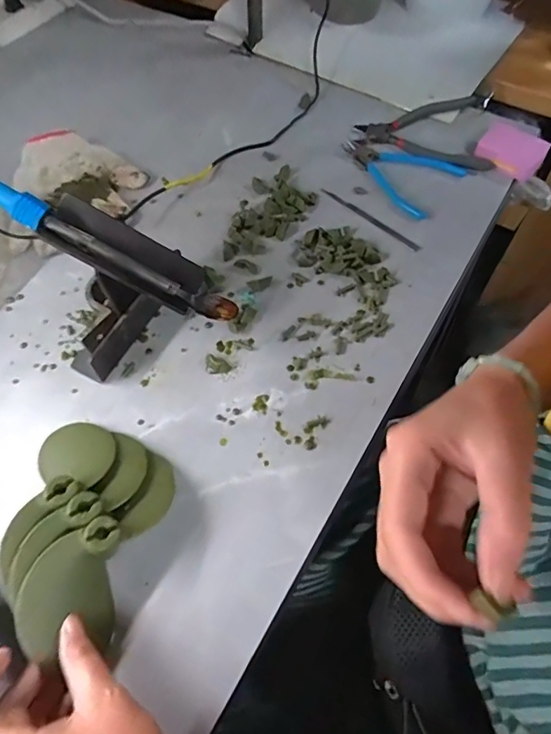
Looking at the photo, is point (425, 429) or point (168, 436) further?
point (168, 436)

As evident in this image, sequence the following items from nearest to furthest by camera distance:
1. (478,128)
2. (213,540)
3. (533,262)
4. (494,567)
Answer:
1. (494,567)
2. (213,540)
3. (478,128)
4. (533,262)

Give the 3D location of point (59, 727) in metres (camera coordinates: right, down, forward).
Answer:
(-0.118, 0.197, 0.280)

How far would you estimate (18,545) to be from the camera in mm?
343

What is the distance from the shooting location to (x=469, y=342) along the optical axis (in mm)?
1102

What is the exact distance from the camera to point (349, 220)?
54.3 centimetres

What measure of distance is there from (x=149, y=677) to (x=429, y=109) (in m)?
0.690

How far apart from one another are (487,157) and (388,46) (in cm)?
28.8

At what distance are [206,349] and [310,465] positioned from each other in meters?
0.152

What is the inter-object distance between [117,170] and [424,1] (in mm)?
549

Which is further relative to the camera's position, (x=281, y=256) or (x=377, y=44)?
(x=377, y=44)

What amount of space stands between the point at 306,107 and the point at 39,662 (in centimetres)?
68.1

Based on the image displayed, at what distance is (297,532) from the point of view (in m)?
0.388

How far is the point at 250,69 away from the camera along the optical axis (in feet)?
2.379

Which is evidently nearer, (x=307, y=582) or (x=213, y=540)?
(x=213, y=540)

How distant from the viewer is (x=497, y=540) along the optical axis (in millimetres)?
202

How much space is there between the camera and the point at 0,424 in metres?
0.449

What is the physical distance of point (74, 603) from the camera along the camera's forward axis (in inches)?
13.44

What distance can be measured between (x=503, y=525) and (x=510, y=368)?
0.107m

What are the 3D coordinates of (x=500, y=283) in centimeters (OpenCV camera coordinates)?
(45.6, -17.1, 94.4)

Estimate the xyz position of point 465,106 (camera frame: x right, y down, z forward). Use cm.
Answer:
(26.1, -35.9, 63.0)

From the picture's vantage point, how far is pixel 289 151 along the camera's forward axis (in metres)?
0.604

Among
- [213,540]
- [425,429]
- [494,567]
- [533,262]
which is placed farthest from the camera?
[533,262]
